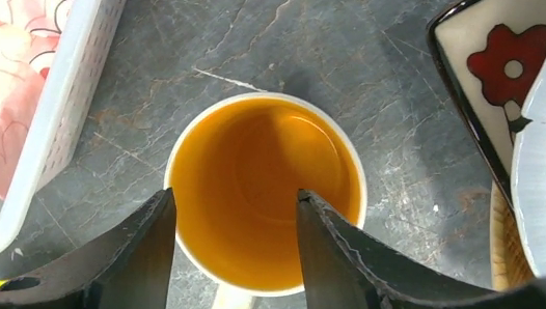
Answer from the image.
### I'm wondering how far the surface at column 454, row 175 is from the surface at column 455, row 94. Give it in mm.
100 mm.

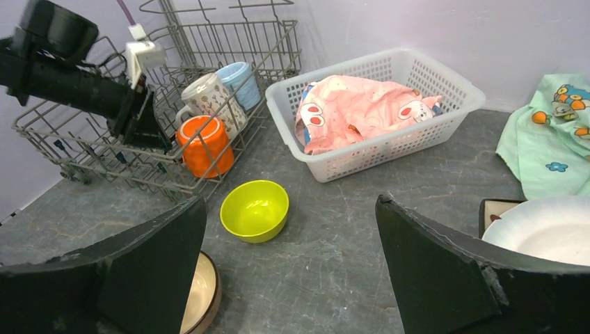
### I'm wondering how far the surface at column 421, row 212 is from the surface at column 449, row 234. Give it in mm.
430 mm.

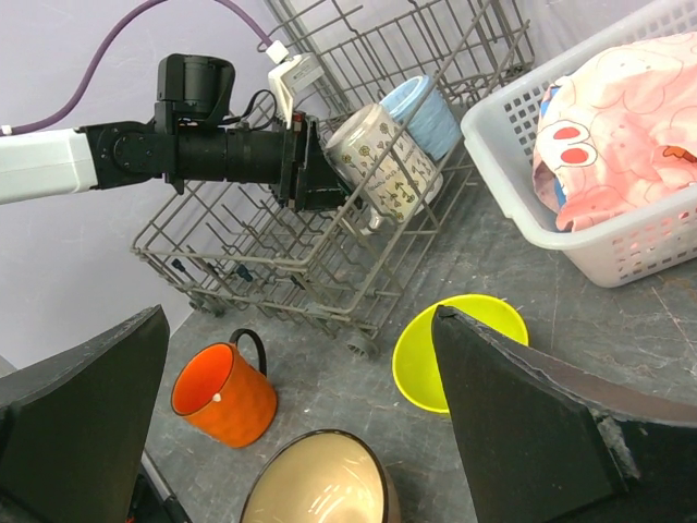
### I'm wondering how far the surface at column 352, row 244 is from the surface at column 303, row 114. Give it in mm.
238 mm.

